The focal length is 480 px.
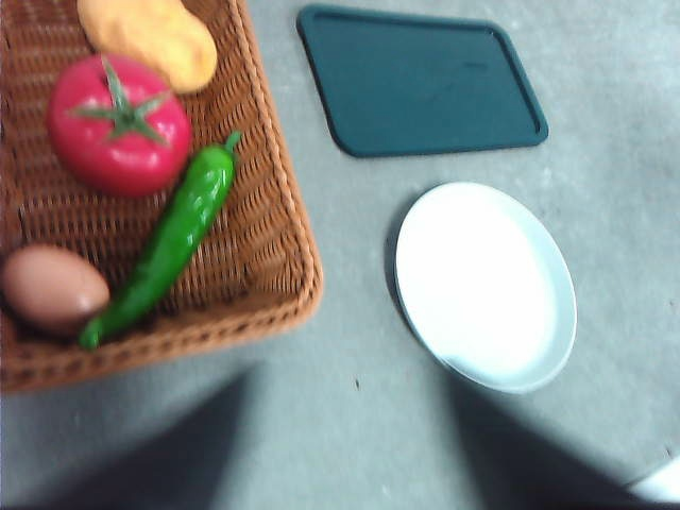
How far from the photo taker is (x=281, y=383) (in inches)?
13.35

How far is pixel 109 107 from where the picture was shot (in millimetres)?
277

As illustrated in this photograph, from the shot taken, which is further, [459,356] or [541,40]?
[541,40]

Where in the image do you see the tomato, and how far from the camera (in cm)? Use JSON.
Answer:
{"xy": [117, 126], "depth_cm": 27.8}

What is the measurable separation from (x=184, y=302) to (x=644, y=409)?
0.430 m

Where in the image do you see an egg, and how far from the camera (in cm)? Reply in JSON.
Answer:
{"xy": [51, 287], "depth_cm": 26.3}

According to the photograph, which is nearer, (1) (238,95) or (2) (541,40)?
(1) (238,95)

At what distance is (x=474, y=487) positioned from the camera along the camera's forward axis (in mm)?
89

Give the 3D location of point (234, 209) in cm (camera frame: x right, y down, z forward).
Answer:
(-8.4, -3.4, 35.6)

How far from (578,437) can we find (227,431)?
0.415 meters

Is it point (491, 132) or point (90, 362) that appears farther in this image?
point (491, 132)

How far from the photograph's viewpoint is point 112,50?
31.5cm

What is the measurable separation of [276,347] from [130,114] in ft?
0.588

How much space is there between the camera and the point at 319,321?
1.203 ft

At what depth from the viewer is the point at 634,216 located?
1.845ft

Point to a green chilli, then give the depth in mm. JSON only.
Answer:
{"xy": [170, 243], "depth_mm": 310}

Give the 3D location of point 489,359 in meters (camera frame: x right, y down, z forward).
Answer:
(0.120, 0.088, 0.409)

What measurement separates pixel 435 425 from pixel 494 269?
0.514ft

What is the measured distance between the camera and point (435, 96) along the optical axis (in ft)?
1.653

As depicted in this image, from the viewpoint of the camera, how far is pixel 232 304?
0.326 m
